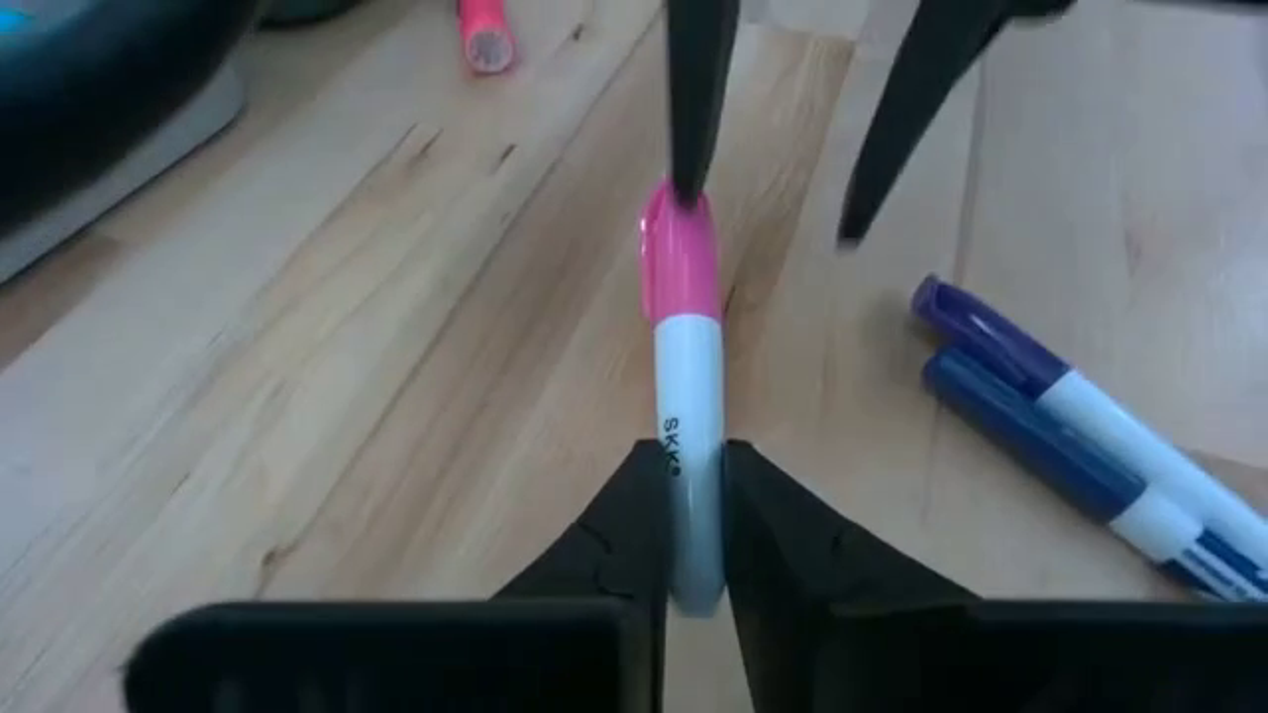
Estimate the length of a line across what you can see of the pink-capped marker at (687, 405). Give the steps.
Actual size ~ 7.2 cm
Opposite edges: (674, 200), (702, 615)
Size in pixels = sqrt((702 - 674)**2 + (615 - 200)**2) = 416 px
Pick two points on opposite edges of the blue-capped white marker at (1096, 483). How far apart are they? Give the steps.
Actual size ~ 1.2 cm
Opposite edges: (1078, 508), (1113, 460)
Size in pixels = sqrt((1113 - 1078)**2 + (508 - 460)**2) = 59 px
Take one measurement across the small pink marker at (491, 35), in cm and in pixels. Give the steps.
Actual size ~ 1.7 cm
Opposite edges: (462, 37), (512, 34)
Size in pixels = sqrt((512 - 462)**2 + (37 - 34)**2) = 50 px
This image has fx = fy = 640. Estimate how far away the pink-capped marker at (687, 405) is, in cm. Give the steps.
Depth = focal length * actual size / size in pixels = 640 * 7.2 / 416 = 11.1 cm
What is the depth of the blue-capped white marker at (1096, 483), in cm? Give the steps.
Depth = focal length * actual size / size in pixels = 640 * 1.2 / 59 = 13.0 cm
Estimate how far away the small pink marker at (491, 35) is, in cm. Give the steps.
Depth = focal length * actual size / size in pixels = 640 * 1.7 / 50 = 21.8 cm
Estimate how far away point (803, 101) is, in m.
0.220
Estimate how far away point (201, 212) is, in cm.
19.5
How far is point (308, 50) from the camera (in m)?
0.248
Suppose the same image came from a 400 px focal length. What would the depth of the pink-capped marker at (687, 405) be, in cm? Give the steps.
Depth = focal length * actual size / size in pixels = 400 * 7.2 / 416 = 6.9 cm
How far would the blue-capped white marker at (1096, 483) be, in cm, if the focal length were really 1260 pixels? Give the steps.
Depth = focal length * actual size / size in pixels = 1260 * 1.2 / 59 = 25.6 cm
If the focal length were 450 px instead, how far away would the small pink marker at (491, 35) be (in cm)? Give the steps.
Depth = focal length * actual size / size in pixels = 450 * 1.7 / 50 = 15.3 cm
